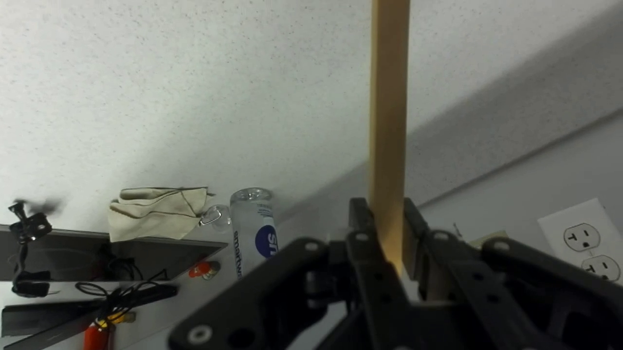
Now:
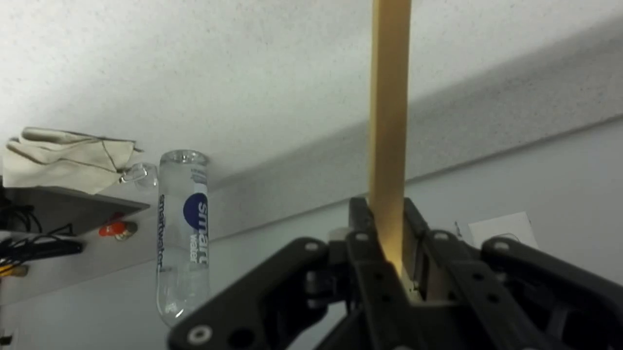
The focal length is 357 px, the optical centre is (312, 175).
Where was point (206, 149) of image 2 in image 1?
[268, 185]
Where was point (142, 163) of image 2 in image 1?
[215, 205]
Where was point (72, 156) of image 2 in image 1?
[159, 208]
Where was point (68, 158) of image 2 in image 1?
[156, 210]
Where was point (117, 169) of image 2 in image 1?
[195, 214]
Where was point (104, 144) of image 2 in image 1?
[183, 193]
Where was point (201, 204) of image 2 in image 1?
[270, 235]
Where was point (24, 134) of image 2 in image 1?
[121, 195]
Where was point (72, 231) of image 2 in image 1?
[167, 275]
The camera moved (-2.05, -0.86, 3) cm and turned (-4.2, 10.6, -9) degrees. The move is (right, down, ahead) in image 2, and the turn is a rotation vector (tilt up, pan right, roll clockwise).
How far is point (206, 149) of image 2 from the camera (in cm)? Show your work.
Match in image 1: (268, 185)
Lens distortion: small
Corrected for the turn = (268, 185) rotated by (4.2, -10.6, 9) degrees = (200, 146)
Parallax in x = 200 - 206 = -6 px, too small to triangulate
Estimated depth ≈ 59.2 cm
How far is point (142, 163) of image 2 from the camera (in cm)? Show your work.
Match in image 1: (215, 205)
Lens distortion: small
Corrected for the turn = (215, 205) rotated by (4.2, -10.6, 9) degrees = (138, 158)
Parallax in y = 158 - 163 = -5 px, too small to triangulate
Estimated depth ≈ 60.6 cm
